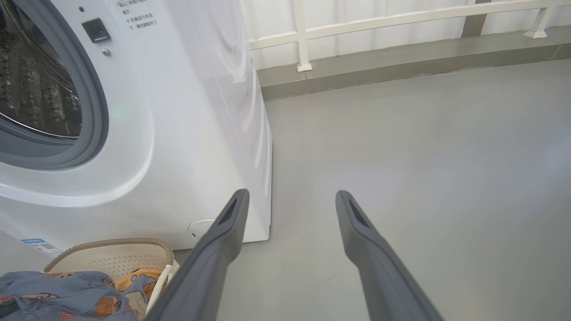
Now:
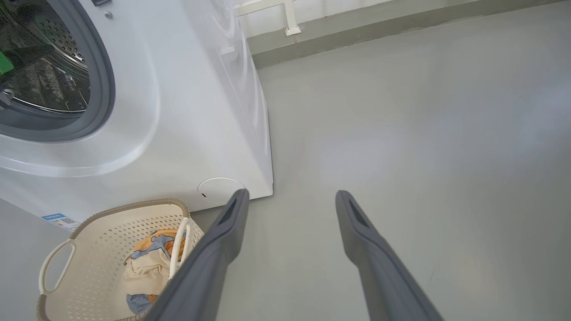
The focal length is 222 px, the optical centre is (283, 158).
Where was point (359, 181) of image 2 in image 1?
hidden
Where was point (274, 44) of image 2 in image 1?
[284, 79]
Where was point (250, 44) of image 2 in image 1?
[260, 76]
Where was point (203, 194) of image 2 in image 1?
[193, 234]
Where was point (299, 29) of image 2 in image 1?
[310, 66]
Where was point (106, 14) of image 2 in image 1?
[104, 51]
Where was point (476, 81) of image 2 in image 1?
[490, 132]
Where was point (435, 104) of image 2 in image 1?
[447, 153]
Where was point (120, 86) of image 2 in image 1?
[114, 122]
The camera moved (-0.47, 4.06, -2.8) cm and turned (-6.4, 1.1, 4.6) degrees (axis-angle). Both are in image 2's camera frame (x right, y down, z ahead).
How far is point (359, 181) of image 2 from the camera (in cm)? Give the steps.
Same point in image 1: hidden, so can't triangulate
Depth ≈ 52.3 cm
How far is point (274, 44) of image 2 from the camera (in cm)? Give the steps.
Same point in image 1: (284, 79)
Lens distortion: small
Corrected for the turn = (284, 79) rotated by (6.4, -1.1, -4.6) degrees = (272, 50)
Parallax in y = 50 − 44 = 6 px, too small to triangulate
Depth ≈ 100.3 cm
